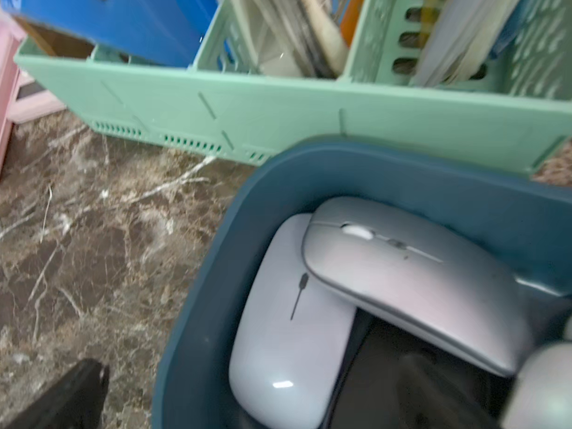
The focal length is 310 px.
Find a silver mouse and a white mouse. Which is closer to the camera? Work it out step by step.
Silver mouse: at (411, 275), depth ≈ 14.4 cm
White mouse: at (286, 328), depth ≈ 16.9 cm
Comparison: 14.4 < 16.9
Closer: silver mouse
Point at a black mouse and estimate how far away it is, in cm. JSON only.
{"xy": [372, 406], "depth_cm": 14.8}
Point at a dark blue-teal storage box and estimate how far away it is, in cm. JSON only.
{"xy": [204, 305], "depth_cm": 15.6}
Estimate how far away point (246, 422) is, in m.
0.177
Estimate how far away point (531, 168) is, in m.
0.137
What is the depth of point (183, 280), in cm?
22.5
